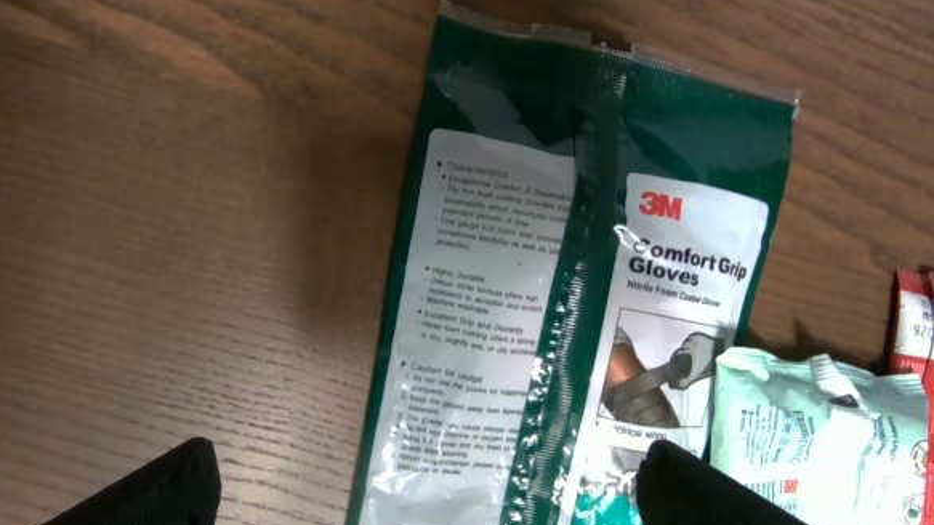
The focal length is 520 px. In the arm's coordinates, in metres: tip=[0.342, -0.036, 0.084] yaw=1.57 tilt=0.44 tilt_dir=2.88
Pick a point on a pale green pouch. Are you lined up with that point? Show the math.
Pale green pouch: at (817, 436)
Where the gripper would land: (391, 376)
Offset right in the image ~ 0.149 m
Offset up in the image ~ -0.021 m
Image right, in the arm's axes = (cos(yaw), sin(yaw)) = (cos(1.57), sin(1.57)) = (0.001, 1.000)
Image up, in the arm's axes = (-sin(yaw), cos(yaw)) = (-1.000, 0.001)
Move = offset right * image right + offset up * image up = 0.149 * (0.001, 1.000) + (-0.021) * (-1.000, 0.001) = (0.021, 0.149) m
Goal = tip + move = (0.342, -0.036) + (0.021, 0.149) = (0.363, 0.113) m
Length of the move = sqrt(0.021**2 + 0.149**2) = 0.150 m
Lined up (within 0.02 m)? 0.150 >= 0.02, so no
